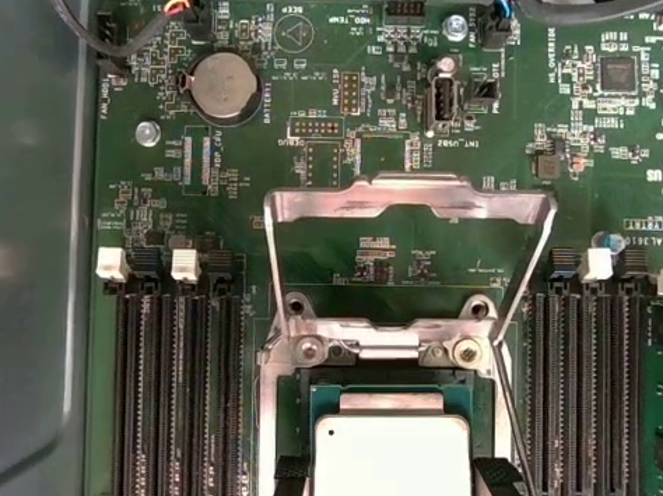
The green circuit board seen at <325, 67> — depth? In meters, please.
Looks like 0.17 meters.
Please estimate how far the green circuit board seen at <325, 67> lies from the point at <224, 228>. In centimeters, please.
The distance is about 6 centimeters.
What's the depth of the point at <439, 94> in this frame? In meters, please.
The point at <439, 94> sits about 0.16 meters away.
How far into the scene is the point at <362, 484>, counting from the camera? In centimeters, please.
15 centimeters from the camera.
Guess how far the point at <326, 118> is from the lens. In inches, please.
The point at <326, 118> sits about 7 inches away.
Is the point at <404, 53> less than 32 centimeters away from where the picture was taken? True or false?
True
